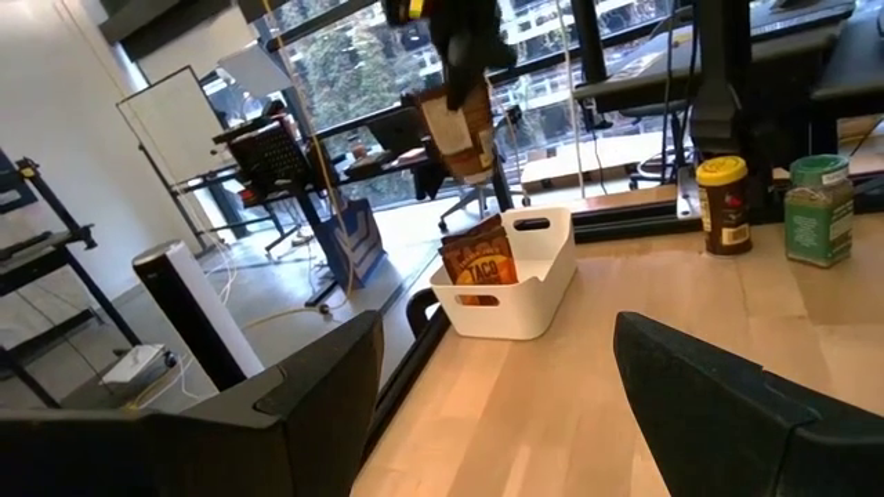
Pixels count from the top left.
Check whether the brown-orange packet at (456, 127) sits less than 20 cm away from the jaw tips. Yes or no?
no

